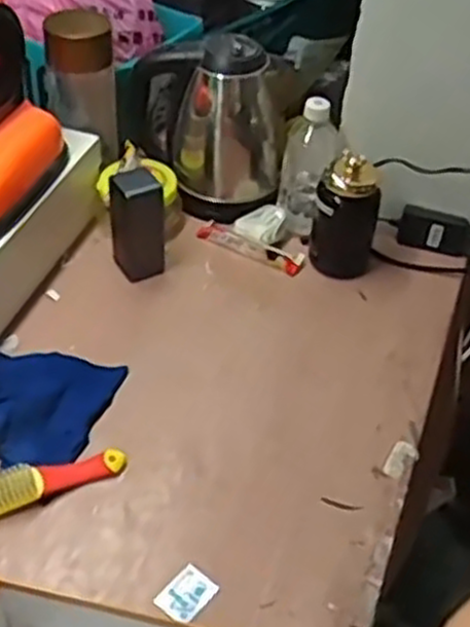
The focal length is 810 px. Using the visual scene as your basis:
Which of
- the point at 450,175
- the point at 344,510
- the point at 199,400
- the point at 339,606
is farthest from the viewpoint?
the point at 450,175

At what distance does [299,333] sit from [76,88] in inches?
16.19

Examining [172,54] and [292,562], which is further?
[172,54]

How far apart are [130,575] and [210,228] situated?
467 millimetres

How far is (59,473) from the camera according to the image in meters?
0.781

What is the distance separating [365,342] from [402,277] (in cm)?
13.2

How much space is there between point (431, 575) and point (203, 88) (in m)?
0.757

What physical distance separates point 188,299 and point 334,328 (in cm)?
17.8

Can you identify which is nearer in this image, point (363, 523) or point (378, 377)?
point (363, 523)

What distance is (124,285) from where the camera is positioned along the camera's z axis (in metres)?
0.987

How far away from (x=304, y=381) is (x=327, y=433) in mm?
68

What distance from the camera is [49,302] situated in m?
0.956

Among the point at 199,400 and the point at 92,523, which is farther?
the point at 199,400

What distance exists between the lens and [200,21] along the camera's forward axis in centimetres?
119.9

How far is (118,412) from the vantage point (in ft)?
2.766

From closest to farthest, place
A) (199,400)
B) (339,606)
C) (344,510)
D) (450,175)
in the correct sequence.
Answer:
(339,606)
(344,510)
(199,400)
(450,175)

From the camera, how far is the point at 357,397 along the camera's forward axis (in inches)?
34.74

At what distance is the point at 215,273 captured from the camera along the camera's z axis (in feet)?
3.338

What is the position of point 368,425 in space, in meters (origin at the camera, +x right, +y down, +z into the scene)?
(0.139, 0.115, 0.854)

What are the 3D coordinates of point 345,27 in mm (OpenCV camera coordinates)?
(141, -366, 1011)

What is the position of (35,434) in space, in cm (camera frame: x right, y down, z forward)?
(-19.5, 11.7, 81.6)

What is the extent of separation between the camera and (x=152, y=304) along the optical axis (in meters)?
0.970

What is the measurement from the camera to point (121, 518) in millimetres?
763
